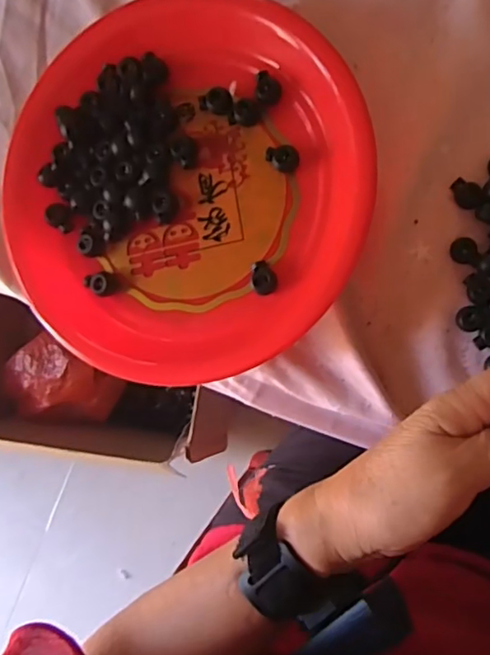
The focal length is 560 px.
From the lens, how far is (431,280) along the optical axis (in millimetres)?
386

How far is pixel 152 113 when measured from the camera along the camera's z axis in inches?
15.72

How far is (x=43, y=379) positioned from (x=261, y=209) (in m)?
0.561

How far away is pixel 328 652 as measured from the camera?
300 mm

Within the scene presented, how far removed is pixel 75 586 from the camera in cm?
97.8

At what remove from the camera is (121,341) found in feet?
1.302

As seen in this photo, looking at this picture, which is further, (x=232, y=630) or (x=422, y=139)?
(x=422, y=139)

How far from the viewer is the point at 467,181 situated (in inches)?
14.83

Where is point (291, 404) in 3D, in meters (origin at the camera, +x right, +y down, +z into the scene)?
(0.037, 0.060, 0.429)

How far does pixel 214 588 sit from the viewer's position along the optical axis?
0.991 ft

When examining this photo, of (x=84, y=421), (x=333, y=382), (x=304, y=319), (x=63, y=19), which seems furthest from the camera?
(x=84, y=421)

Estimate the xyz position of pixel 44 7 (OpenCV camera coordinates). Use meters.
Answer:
(-0.149, -0.241, 0.440)

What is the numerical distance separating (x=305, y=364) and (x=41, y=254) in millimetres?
205

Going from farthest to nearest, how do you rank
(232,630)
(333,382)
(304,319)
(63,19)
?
(63,19) → (333,382) → (304,319) → (232,630)

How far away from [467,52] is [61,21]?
0.982 feet

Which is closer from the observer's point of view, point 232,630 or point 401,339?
point 232,630

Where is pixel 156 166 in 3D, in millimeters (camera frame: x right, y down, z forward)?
(-60, -111, 396)

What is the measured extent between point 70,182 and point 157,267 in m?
0.089

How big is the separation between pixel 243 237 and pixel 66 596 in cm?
83.8

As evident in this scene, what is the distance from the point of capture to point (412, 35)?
1.257 feet

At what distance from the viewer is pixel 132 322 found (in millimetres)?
403

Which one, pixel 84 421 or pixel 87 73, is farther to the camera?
pixel 84 421

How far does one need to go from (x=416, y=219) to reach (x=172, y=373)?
0.199 meters
